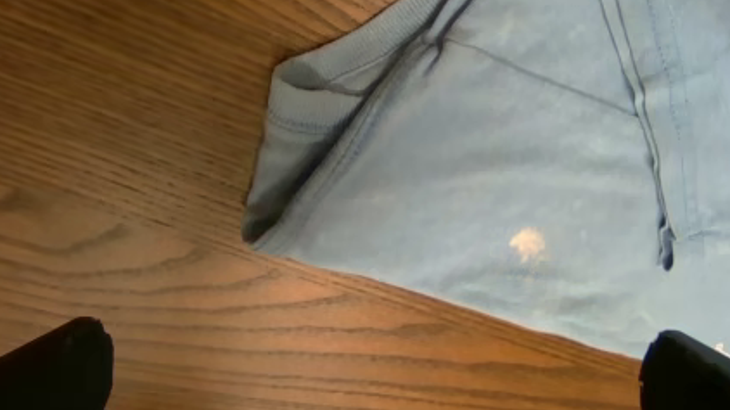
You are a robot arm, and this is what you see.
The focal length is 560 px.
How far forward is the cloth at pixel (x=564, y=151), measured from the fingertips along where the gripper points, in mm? About 126 millimetres
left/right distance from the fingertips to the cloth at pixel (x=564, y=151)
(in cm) Right: 7.2 centimetres
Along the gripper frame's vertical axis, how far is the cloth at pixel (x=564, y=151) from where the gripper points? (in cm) Down: 2.4 centimetres
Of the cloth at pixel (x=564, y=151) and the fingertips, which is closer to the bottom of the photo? The fingertips
